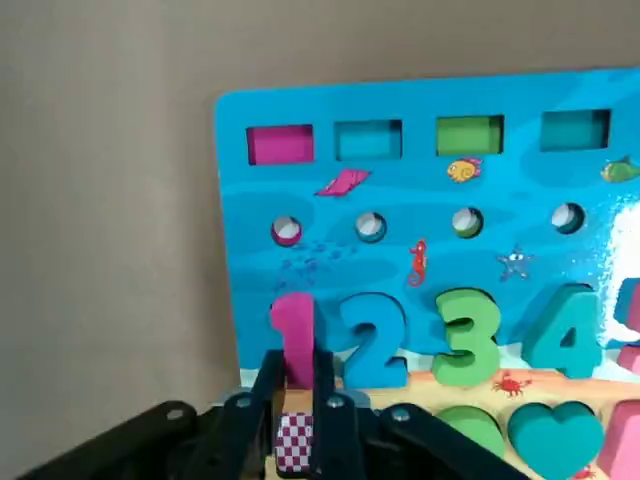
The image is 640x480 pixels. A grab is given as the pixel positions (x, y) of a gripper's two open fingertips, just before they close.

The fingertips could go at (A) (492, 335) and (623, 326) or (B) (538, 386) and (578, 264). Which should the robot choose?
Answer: B

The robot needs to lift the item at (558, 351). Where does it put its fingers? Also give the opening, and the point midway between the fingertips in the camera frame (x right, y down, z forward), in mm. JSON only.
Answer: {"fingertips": [[551, 388], [562, 269]], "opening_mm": 51, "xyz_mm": [95, 34, 155]}

